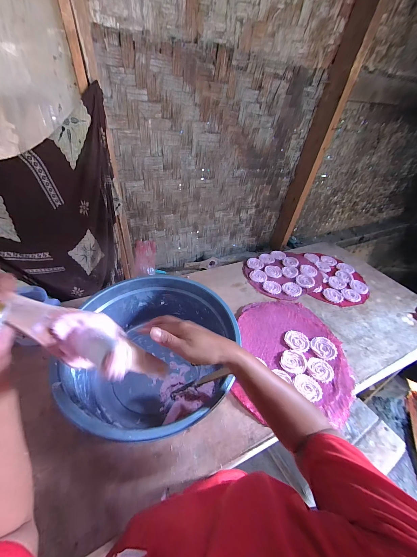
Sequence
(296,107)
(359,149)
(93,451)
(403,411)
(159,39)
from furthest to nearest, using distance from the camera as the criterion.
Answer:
(403,411)
(359,149)
(296,107)
(159,39)
(93,451)

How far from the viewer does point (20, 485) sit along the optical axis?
0.25 metres

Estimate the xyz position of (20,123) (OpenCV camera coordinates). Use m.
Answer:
(-0.470, -0.387, 0.536)

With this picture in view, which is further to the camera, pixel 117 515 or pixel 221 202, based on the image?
pixel 221 202

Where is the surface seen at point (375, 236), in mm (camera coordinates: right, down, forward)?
(1204, -306, 1542)

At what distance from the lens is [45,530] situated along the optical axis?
374mm

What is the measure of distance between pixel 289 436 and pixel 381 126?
1387 mm

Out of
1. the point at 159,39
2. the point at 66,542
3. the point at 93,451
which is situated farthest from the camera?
the point at 159,39

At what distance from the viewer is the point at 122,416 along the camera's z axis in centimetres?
52.1

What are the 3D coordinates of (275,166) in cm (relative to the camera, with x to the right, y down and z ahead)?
(31.0, -51.4, 98.5)

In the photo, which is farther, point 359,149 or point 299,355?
point 359,149

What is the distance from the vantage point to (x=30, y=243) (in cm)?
63.3

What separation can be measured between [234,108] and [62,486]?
112.5 centimetres

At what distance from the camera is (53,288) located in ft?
2.44

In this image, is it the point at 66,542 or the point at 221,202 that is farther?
the point at 221,202

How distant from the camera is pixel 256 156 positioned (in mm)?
916

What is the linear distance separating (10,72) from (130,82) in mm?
275

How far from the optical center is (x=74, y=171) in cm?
58.3

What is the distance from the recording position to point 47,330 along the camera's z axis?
0.810 feet

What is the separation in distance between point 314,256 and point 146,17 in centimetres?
104.5

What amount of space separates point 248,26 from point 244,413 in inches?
43.72

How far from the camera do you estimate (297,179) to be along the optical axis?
3.358ft

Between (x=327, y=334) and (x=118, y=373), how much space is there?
2.444 ft
